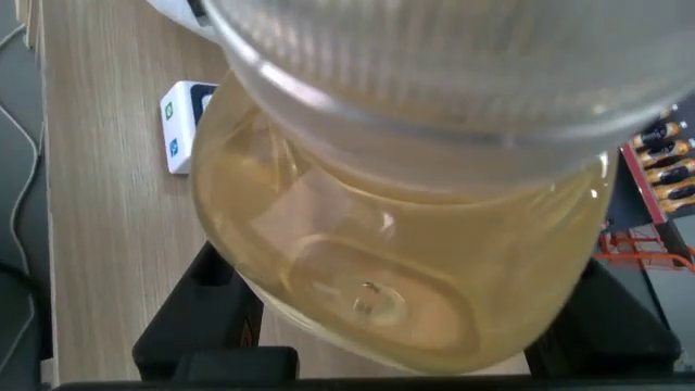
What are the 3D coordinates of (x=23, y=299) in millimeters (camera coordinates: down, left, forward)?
(236, 730, 797)

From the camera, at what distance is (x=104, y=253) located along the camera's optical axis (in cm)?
33.2

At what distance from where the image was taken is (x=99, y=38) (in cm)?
40.1

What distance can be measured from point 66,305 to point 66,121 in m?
0.179

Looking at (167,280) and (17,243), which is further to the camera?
(17,243)

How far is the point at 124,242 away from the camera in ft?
1.133

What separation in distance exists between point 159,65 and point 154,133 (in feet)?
0.321

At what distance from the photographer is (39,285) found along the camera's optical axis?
82.4 cm

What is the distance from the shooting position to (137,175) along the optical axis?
37.6cm

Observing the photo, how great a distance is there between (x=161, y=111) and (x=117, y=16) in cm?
13.0

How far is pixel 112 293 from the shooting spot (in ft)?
1.067

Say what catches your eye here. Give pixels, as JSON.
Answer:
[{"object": "bottle", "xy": [402, 217]}]

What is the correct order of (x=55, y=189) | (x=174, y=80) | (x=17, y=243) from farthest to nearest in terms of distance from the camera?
1. (x=17, y=243)
2. (x=174, y=80)
3. (x=55, y=189)

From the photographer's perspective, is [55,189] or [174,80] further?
[174,80]

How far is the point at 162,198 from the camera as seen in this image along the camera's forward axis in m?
0.385

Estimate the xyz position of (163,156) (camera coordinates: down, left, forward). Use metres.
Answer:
(-0.043, 0.207, 0.401)

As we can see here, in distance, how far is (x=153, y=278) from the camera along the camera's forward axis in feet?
1.153

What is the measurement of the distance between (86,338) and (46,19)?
32.8 centimetres
